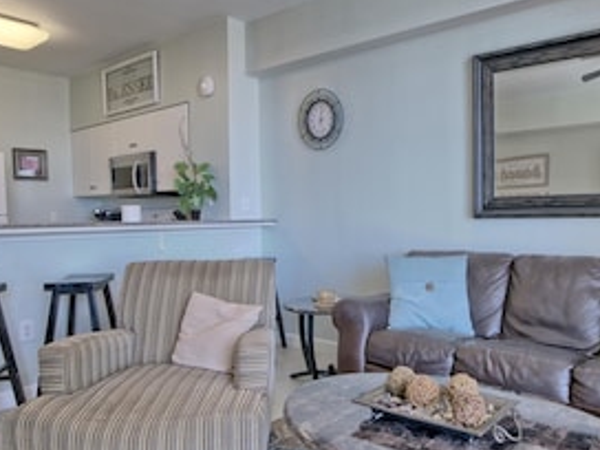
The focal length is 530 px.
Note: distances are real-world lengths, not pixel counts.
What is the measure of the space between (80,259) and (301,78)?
2077 mm

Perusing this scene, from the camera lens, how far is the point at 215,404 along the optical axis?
6.25 ft

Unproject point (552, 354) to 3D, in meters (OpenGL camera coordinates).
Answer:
(1.12, -0.57, -2.21)

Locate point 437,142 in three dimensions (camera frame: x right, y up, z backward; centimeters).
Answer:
(92, 53, -342)

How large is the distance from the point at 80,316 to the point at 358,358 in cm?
183

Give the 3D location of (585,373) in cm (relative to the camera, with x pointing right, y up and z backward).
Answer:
(114, -59, -198)

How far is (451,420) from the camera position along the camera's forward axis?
1474 millimetres

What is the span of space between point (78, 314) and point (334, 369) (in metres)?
1.65

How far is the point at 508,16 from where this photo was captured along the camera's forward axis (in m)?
3.06

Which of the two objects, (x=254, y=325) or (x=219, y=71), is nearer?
(x=254, y=325)

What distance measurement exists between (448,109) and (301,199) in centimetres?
142

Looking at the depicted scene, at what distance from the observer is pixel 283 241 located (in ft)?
14.6

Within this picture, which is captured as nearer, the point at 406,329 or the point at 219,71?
the point at 406,329

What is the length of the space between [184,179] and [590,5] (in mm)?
3044

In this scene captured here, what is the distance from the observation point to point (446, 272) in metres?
2.88

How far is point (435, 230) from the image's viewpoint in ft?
11.3

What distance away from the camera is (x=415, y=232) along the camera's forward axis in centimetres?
354

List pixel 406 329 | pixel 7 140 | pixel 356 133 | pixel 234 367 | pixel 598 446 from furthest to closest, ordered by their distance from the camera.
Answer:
pixel 7 140 → pixel 356 133 → pixel 406 329 → pixel 234 367 → pixel 598 446

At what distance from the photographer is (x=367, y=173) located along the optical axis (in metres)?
3.81

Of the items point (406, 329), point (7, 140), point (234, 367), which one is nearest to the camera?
point (234, 367)

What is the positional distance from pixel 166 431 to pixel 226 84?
3.10m

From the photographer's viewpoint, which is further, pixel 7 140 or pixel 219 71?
pixel 7 140

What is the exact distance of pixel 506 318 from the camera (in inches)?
107
